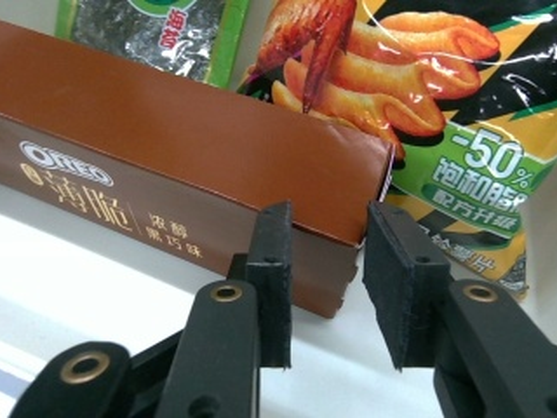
Tell me if the brown box at [147, 175] is beyond 60mm from the camera.
[a] Yes [b] No
Answer: [a] Yes
From this vantage point, how far off is the surface at [32, 169]?
[a] 148mm [b] 99mm
Answer: [a] 148mm
the surface at [94, 277] or the surface at [415, 283] nearer to camera
[a] the surface at [94, 277] [b] the surface at [415, 283]
Answer: [b] the surface at [415, 283]
Measure how far the surface at [415, 283] and the brown box at [147, 175] are from each other.
[a] 49mm [b] 109mm [c] 73mm
Answer: [c] 73mm
Estimate how far from the lens the surface at [345, 56] is.
[a] 133mm [b] 69mm
Answer: [a] 133mm
I need to know if the surface at [127, 340] is closer than 320mm to the camera.
[a] No [b] Yes
Answer: [b] Yes
How far away does the surface at [348, 399] sit from the point where this was shot?
[a] 83mm [b] 130mm
Answer: [b] 130mm
What's the distance to the surface at [42, 284] from the camera position?
[a] 149mm [b] 92mm
Answer: [a] 149mm
